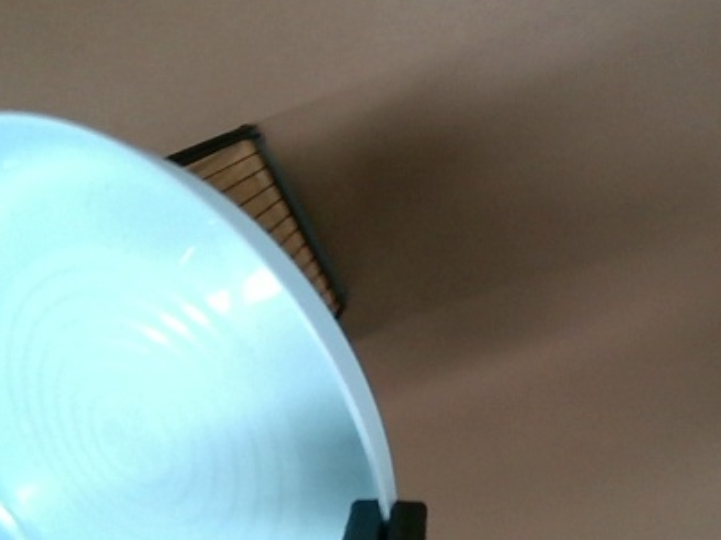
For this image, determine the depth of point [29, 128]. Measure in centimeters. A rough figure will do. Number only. 15
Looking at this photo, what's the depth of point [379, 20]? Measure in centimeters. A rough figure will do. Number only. 48
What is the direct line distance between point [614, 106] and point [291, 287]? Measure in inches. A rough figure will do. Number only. 15
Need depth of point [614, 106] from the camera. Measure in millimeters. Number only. 458
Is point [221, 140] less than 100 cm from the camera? yes
